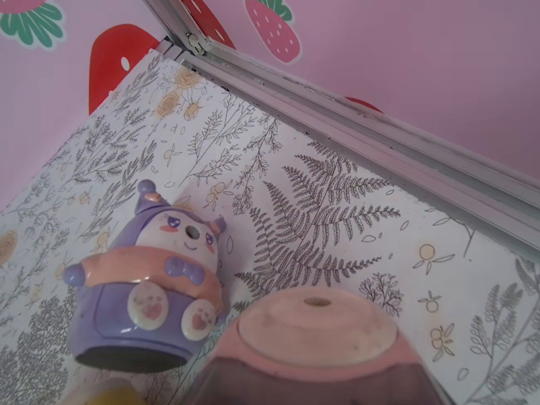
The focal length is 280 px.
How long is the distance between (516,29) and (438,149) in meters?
0.098

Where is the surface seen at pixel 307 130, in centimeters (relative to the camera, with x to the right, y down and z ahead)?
(3.2, -5.3, 22.4)

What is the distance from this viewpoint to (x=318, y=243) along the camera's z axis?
18.0cm

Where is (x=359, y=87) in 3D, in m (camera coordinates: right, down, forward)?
(0.081, -0.095, 0.242)

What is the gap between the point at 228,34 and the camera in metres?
0.365

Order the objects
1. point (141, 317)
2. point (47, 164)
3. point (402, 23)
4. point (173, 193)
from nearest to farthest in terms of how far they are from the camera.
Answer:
point (141, 317)
point (402, 23)
point (173, 193)
point (47, 164)

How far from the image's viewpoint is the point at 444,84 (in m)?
0.168

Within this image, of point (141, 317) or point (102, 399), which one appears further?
point (102, 399)

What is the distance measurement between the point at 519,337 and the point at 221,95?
0.290 m

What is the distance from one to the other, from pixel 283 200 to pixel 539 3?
0.537 feet

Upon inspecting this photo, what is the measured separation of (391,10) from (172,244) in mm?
177

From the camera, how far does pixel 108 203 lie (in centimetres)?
29.7

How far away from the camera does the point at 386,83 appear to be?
21.2 cm

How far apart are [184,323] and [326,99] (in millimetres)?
219

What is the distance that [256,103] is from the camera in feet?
0.875

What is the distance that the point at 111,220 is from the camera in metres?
0.284

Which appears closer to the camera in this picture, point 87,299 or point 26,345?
point 87,299

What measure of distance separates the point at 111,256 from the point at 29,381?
17.8 cm

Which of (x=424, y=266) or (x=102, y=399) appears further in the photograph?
(x=102, y=399)

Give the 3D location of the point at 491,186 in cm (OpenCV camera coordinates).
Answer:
(15.8, -1.1, 17.6)

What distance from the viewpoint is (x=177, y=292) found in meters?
0.144

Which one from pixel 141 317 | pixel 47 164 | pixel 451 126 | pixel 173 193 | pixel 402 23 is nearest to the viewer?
pixel 141 317

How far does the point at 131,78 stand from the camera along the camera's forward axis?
0.384 metres
